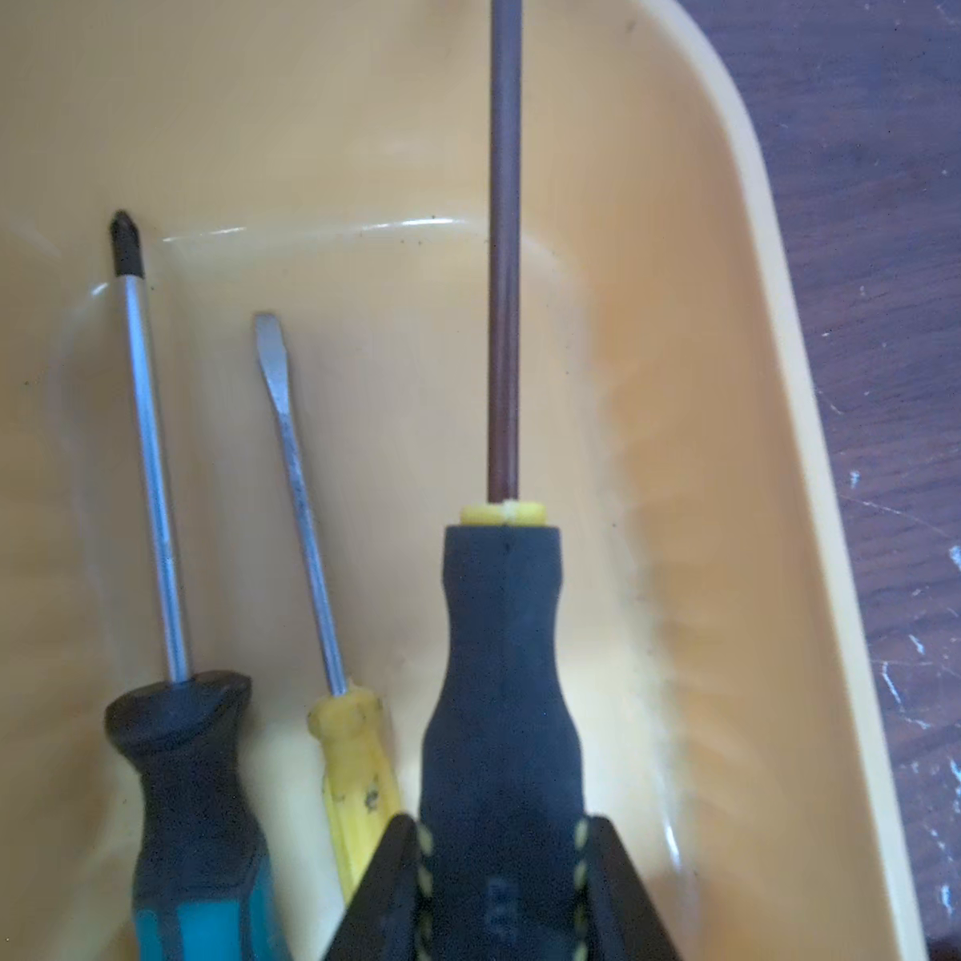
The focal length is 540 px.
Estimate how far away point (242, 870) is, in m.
0.114
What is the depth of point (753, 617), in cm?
11.4
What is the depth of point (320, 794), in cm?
14.0
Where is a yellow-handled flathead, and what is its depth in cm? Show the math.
Position in the image: (360, 789)
Endpoints: (324, 798), (397, 784)
Size in pixels = sqrt((397 - 324)^2 + (798 - 784)^2) = 74 px
True size ≈ 1.7 cm
Depth = focal length * true size / size in pixels = 540 * 1.7 / 74 = 12.4 cm
